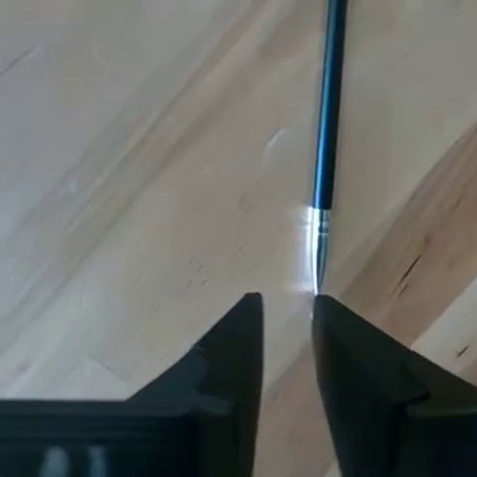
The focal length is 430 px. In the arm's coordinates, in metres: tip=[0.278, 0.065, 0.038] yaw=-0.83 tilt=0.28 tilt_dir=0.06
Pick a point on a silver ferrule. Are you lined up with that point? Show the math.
Silver ferrule: pixel (319, 231)
Where the gripper would land: (268, 287)
Error right in the picture ≈ 0.017 m
Error up in the picture ≈ 0.018 m
Picture right, in the arm's axes = (cos(yaw), sin(yaw)) = (cos(-0.83), sin(-0.83)) = (0.675, -0.738)
Picture up, in the arm's axes = (-sin(yaw), cos(yaw)) = (0.738, 0.675)
Move = error right * picture right + error up * picture up = 0.017 * (0.675, -0.738) + 0.018 * (0.738, 0.675) = (0.025, 0.000) m
Target = tip + move = (0.278, 0.065) + (0.025, 0.000) = (0.303, 0.065) m
Length of the move = sqrt(0.025^2 + 0.000^2) = 0.025 m
Lined up (within 0.02 m)? 0.025 >= 0.02, so no
